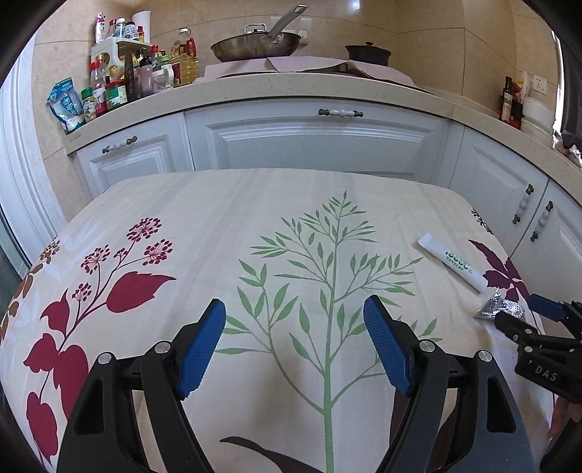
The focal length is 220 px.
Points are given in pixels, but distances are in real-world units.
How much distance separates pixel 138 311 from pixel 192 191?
0.220 m

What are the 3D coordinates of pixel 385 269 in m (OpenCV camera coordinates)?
(0.087, 0.024, 0.200)

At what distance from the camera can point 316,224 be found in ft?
0.833

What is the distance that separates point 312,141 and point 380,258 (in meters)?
0.437

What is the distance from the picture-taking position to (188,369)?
2.63 inches

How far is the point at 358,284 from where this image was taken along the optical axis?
18.8cm

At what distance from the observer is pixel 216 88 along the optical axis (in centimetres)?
39.9

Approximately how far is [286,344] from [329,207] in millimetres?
186

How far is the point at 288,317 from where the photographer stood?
6.47 inches

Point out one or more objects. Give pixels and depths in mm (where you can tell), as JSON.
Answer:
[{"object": "crumpled silver foil wrapper", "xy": [498, 307]}, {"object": "table", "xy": [255, 204], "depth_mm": 287}, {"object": "white tube", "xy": [453, 263], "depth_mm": 189}, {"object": "wok", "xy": [256, 46]}]

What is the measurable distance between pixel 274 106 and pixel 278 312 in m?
0.488

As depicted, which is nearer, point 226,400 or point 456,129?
point 226,400

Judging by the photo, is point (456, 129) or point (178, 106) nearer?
point (178, 106)

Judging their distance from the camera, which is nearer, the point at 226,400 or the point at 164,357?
the point at 164,357

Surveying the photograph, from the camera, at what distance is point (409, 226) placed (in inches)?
9.91

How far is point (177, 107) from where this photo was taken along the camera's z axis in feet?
1.329

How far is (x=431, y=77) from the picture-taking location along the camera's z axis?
2.035 ft

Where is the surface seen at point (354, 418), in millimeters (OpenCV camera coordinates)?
(38, 109, 104)
